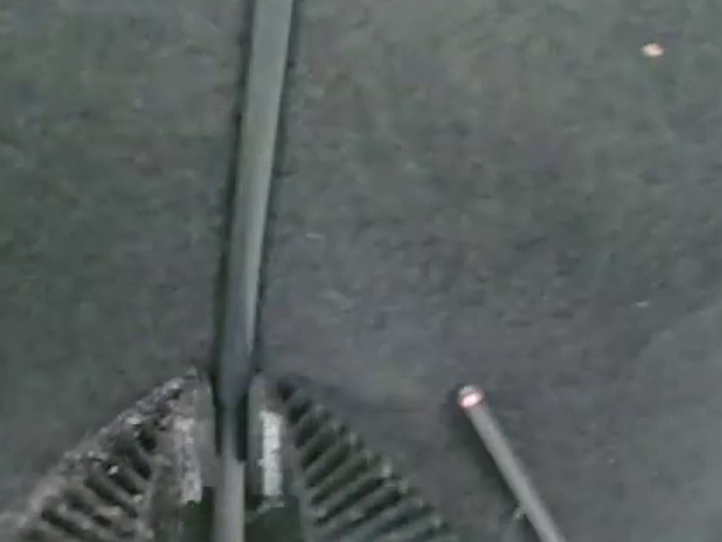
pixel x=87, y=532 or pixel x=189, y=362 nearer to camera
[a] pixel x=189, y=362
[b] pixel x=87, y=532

b

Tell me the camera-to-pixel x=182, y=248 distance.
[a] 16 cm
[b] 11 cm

b

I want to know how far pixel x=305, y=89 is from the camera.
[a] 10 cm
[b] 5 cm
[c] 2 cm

a

